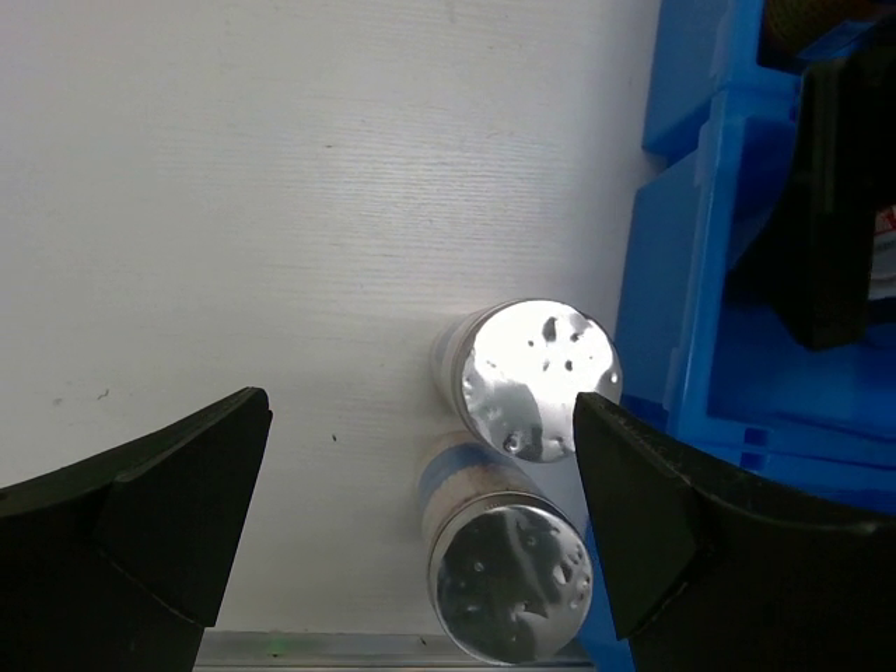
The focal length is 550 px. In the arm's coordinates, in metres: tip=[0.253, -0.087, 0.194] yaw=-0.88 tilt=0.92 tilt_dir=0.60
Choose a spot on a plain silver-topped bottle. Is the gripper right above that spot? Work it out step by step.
Plain silver-topped bottle: at (542, 378)
Spot straight below the gripper: (394, 378)
Gap right in the picture ≈ 0.045 m
Gap up in the picture ≈ 0.006 m
Picture right, in the arm's axes = (cos(yaw), sin(yaw)) = (cos(-0.88), sin(-0.88)) = (0.637, -0.771)
Picture up, in the arm's axes = (-sin(yaw), cos(yaw)) = (0.771, 0.637)
Move = gap right * picture right + gap up * picture up = 0.045 * (0.637, -0.771) + 0.006 * (0.771, 0.637) = (0.033, -0.031) m
Target = tip + move = (0.253, -0.087) + (0.033, -0.031) = (0.286, -0.118) m
Distance to move = sqrt(0.033^2 + (-0.031)^2) = 0.045 m
Lined up (within 0.02 m)? 0.045 >= 0.02, so no
